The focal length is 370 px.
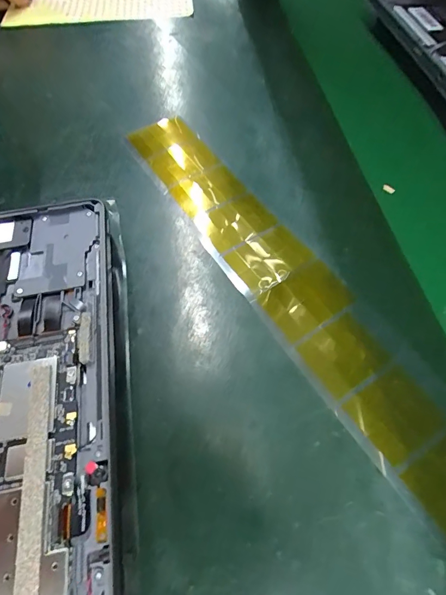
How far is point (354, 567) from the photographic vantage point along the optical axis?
136mm

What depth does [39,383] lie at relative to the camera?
0.15 m

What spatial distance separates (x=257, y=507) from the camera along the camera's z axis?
5.78 inches

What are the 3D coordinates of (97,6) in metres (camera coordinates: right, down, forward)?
(-0.134, -0.311, 0.390)

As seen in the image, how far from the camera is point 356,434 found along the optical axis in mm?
158

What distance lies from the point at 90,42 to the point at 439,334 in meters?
0.39

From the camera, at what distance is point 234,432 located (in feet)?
0.53

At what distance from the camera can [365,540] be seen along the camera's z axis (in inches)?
5.49

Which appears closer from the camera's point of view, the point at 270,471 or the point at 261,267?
the point at 270,471

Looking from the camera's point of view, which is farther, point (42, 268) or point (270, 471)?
point (42, 268)

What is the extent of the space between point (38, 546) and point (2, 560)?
11mm

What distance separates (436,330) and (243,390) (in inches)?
3.84

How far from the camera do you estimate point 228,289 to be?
0.20 metres

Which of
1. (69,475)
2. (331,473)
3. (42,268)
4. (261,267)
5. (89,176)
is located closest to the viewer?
(69,475)

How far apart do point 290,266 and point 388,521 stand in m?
0.12

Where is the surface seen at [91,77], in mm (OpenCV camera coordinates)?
(-115, -192, 320)

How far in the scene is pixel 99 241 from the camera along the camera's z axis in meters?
0.18

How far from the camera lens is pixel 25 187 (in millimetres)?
243

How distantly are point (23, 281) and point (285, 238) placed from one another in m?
0.14

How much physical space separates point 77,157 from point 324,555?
266mm

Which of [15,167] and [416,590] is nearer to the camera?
[416,590]

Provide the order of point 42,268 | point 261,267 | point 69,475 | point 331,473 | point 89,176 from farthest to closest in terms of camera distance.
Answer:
1. point 89,176
2. point 261,267
3. point 42,268
4. point 331,473
5. point 69,475

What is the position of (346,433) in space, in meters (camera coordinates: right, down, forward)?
(0.052, 0.057, 0.158)
